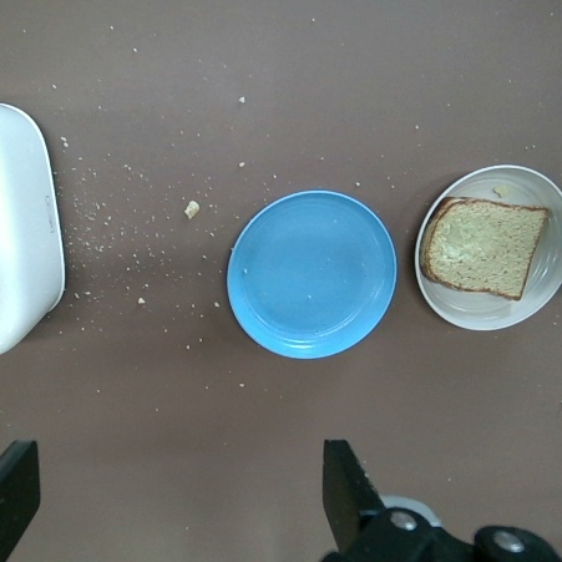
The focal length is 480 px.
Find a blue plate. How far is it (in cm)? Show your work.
Position in the image: (313, 266)
Endpoints: (228, 274), (395, 274)
Apparent size = 395 − 228 = 167 px
Physical size ≈ 19.6 cm
Distance from the camera = focal length × physical size / apparent size = 480 × 19.6 / 167 = 56.3 cm
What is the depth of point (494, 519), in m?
0.672
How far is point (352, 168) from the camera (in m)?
0.554
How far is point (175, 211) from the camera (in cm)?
54.8
